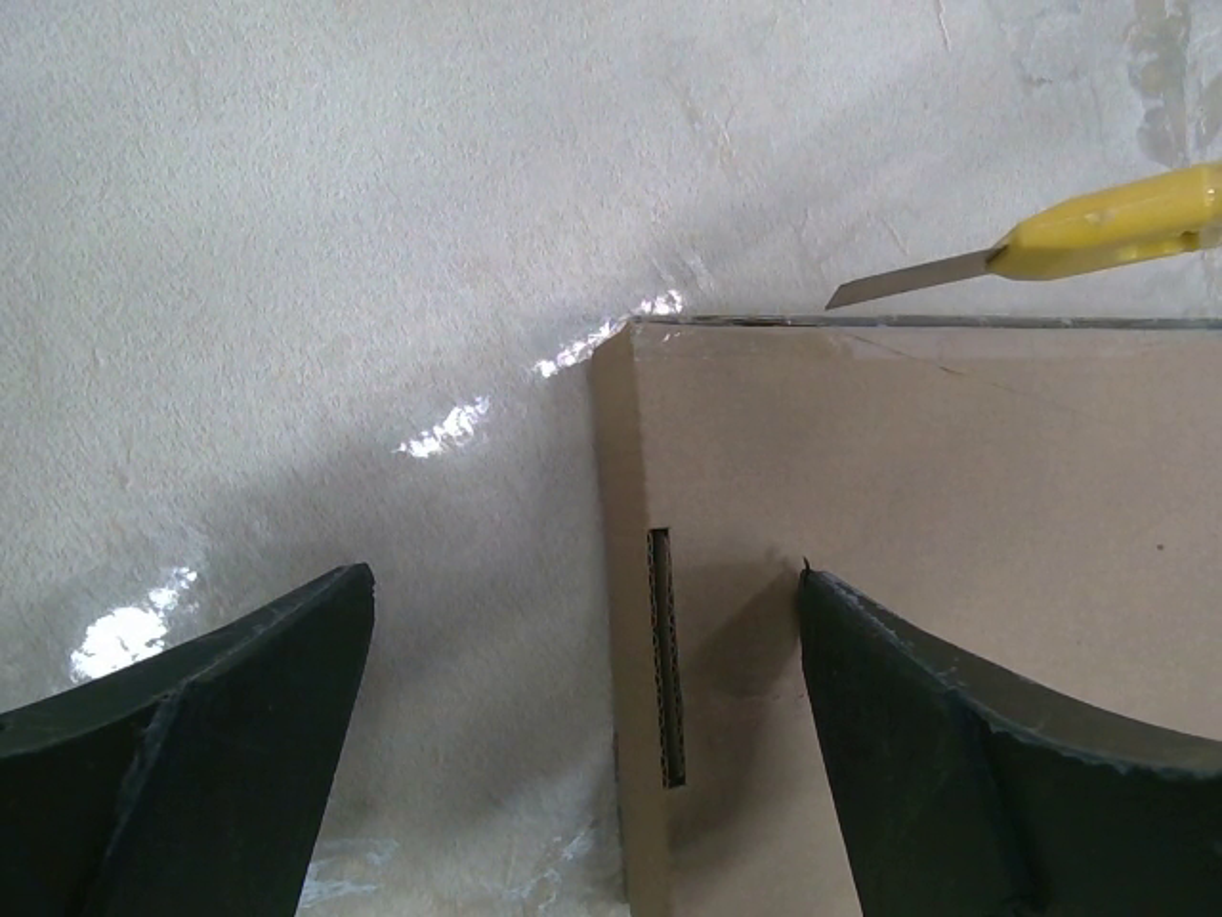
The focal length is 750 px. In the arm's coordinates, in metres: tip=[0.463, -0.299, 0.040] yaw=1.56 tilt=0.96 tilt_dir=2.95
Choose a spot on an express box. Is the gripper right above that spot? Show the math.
Express box: pixel (915, 574)
Going straight down, the gripper lands at: (559, 580)
Error right in the picture: about 0.072 m
Error up in the picture: about 0.003 m
Picture right, in the arm's axes = (cos(yaw), sin(yaw)) = (cos(1.56), sin(1.56)) = (0.011, 1.000)
Picture up, in the arm's axes = (-sin(yaw), cos(yaw)) = (-1.000, 0.011)
Move = error right * picture right + error up * picture up = 0.072 * (0.011, 1.000) + 0.003 * (-1.000, 0.011) = (-0.002, 0.072) m
Goal = tip + move = (0.463, -0.299) + (-0.002, 0.072) = (0.461, -0.227) m
Distance to move = sqrt((-0.002)^2 + 0.072^2) = 0.072 m
Lined up (within 0.02 m)? 0.072 >= 0.02, so no
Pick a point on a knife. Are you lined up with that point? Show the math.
Knife: pixel (1064, 230)
Going straight down, the gripper lands at: (559, 580)
Error right in the picture: about 0.056 m
Error up in the picture: about 0.055 m
Picture right, in the arm's axes = (cos(yaw), sin(yaw)) = (cos(1.56), sin(1.56)) = (0.011, 1.000)
Picture up, in the arm's axes = (-sin(yaw), cos(yaw)) = (-1.000, 0.011)
Move = error right * picture right + error up * picture up = 0.056 * (0.011, 1.000) + 0.055 * (-1.000, 0.011) = (-0.054, 0.057) m
Goal = tip + move = (0.463, -0.299) + (-0.054, 0.057) = (0.409, -0.242) m
Distance to move = sqrt((-0.054)^2 + 0.057^2) = 0.079 m
Lined up (within 0.02 m)? 0.079 >= 0.02, so no
